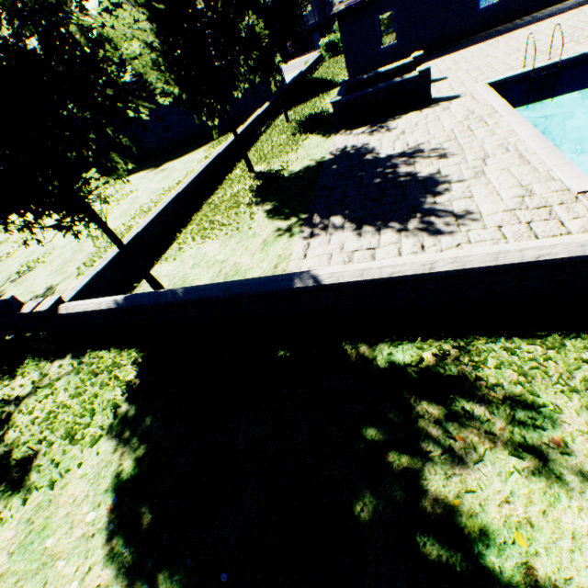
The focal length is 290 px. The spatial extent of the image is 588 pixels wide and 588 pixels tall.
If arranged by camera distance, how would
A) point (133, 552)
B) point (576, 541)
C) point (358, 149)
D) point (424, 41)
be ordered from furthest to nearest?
point (424, 41)
point (358, 149)
point (133, 552)
point (576, 541)

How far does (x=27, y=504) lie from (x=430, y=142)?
11.1 m

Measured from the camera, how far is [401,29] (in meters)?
16.6

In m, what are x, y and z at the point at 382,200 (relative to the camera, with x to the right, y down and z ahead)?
(2.04, -2.15, 6.78)

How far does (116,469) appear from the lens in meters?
4.03

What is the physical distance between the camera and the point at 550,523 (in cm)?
232

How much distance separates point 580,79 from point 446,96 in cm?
390

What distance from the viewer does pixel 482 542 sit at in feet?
7.79

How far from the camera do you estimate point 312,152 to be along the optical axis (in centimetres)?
1114

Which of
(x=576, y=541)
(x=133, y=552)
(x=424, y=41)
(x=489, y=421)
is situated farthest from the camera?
(x=424, y=41)

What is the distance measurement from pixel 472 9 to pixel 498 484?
22.5 meters

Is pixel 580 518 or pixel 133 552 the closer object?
pixel 580 518

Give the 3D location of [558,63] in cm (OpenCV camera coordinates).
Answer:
(818, -712, 910)

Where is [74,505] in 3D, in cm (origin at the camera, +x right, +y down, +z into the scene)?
(-286, 277, 384)

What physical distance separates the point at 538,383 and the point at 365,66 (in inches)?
840

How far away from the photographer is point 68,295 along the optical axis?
6.91m

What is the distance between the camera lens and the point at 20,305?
6.89 metres

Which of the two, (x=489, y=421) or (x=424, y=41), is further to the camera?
(x=424, y=41)

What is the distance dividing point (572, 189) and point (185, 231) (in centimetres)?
939

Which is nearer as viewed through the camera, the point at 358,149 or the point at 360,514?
the point at 360,514

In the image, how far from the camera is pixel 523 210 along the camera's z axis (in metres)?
4.97

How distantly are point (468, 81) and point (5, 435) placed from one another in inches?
658

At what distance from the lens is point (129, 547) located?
3.25 meters
